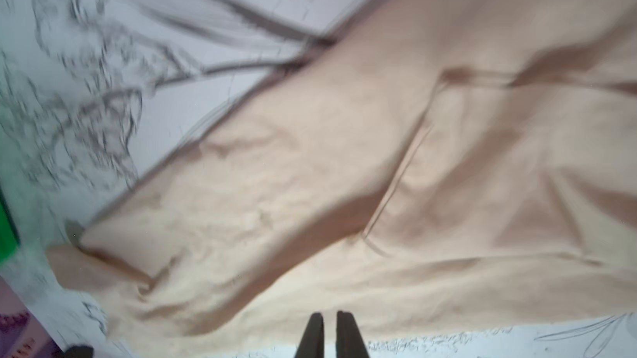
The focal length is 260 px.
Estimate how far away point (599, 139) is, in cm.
14.4
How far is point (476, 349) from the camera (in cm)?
23.2
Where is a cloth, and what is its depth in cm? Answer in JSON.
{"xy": [466, 179], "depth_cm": 17.0}
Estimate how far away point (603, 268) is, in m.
0.173
